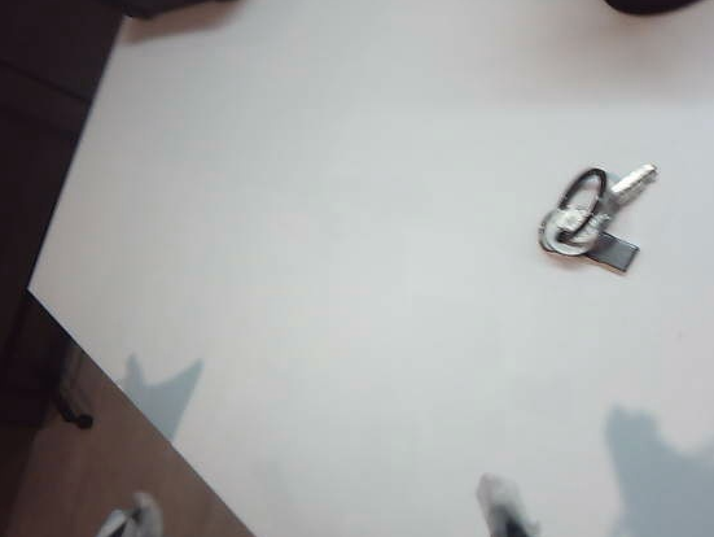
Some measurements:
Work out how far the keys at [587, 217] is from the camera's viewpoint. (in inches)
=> It's roughly 10.4 inches from the lens.
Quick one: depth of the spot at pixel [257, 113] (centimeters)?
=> Close to 53.6 centimeters.
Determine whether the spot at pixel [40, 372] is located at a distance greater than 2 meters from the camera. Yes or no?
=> yes
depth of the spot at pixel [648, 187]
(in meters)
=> Estimated at 0.256 meters.
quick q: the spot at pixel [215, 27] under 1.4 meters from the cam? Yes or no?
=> yes
